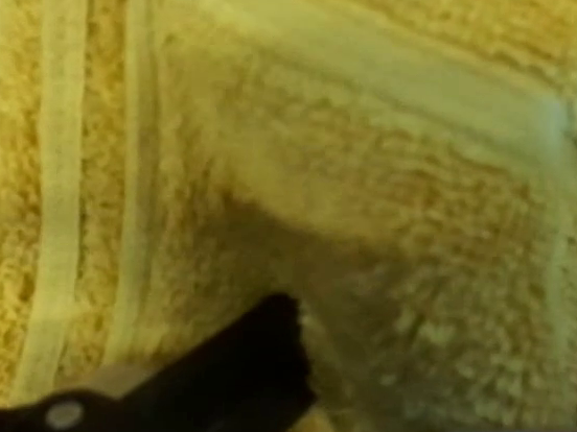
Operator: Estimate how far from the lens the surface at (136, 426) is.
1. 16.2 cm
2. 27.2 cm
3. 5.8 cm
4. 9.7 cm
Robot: 4
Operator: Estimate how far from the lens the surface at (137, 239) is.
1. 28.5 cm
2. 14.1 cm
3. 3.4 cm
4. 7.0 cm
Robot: 2
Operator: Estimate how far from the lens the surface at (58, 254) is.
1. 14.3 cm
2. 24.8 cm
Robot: 1
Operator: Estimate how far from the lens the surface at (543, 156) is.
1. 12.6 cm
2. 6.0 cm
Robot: 1
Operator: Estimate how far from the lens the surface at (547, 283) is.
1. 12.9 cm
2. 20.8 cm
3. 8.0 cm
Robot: 1
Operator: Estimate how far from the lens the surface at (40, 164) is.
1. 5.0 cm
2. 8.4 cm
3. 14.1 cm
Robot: 3
